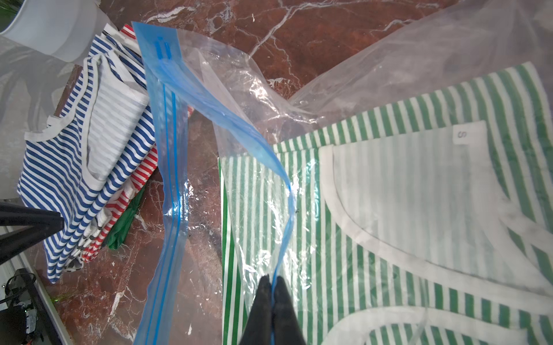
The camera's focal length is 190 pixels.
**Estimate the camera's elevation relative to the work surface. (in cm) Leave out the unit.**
20.2

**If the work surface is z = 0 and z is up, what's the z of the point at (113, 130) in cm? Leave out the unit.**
5.8

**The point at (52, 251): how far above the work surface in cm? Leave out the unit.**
6.2

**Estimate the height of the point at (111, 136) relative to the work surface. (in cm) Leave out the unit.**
5.8

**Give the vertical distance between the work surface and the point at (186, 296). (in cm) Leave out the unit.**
0.0

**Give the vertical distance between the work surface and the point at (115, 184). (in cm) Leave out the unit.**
4.8

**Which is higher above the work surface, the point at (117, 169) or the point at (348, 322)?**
point at (117, 169)

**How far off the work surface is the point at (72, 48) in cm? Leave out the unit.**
5.7

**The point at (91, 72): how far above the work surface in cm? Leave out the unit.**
5.8

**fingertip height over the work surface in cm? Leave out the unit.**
10.8

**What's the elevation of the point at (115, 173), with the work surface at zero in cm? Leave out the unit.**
4.9

